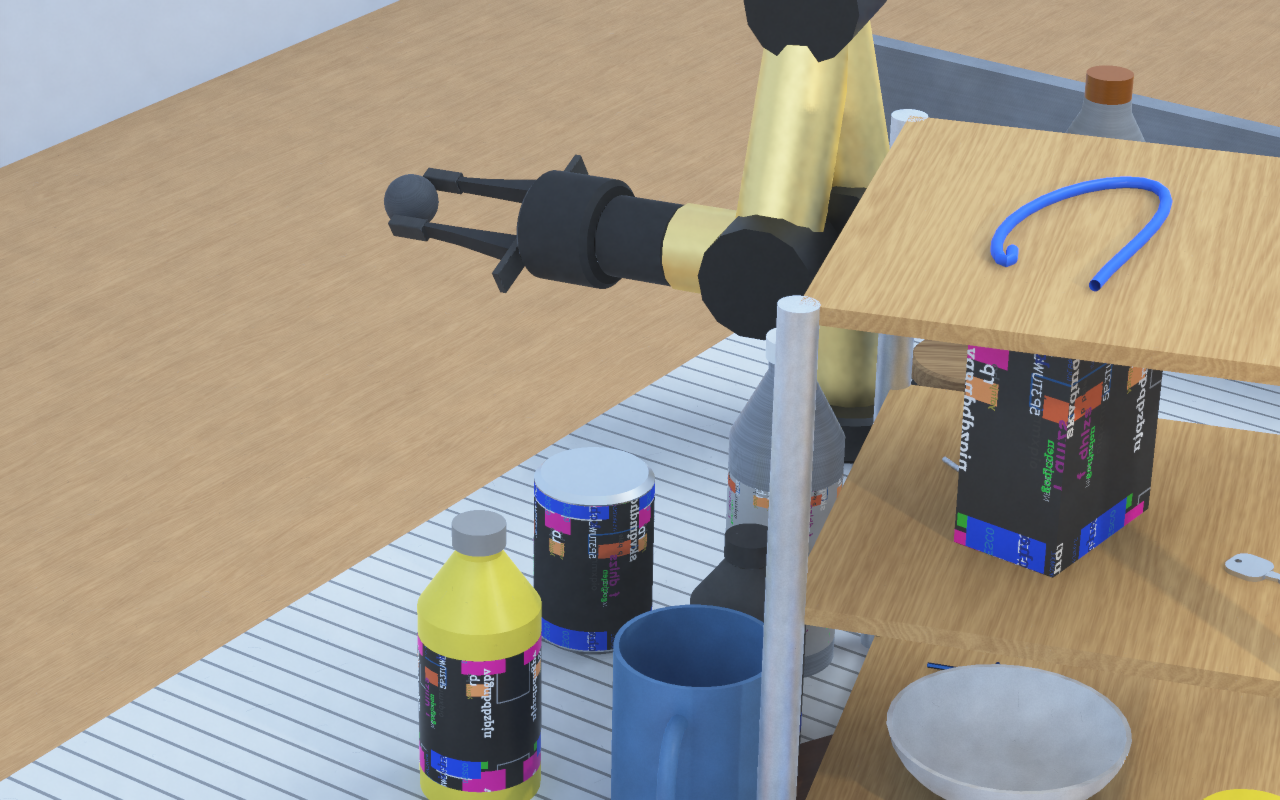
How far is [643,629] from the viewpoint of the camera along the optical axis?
1656 mm

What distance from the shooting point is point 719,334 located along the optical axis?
391.0 centimetres

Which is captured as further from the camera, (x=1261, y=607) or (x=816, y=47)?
(x=816, y=47)

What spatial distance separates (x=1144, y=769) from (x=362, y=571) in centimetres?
52.5

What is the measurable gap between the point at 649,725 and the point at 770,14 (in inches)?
22.20

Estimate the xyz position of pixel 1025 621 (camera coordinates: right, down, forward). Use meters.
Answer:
(0.197, 0.113, 1.519)

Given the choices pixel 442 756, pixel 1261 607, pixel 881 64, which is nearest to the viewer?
pixel 1261 607

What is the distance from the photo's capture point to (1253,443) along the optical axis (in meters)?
1.709

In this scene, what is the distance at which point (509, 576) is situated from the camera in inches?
64.26

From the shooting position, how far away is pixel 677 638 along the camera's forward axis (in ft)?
5.480

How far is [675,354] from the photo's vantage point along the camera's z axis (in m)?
3.851

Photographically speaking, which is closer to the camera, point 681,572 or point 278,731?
point 278,731

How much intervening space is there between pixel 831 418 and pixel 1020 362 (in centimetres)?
25.0

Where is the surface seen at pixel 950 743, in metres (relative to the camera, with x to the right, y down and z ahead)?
(0.179, 0.198, 1.717)

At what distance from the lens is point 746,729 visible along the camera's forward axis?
5.261 feet

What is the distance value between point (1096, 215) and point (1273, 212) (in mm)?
96

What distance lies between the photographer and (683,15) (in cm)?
510.2
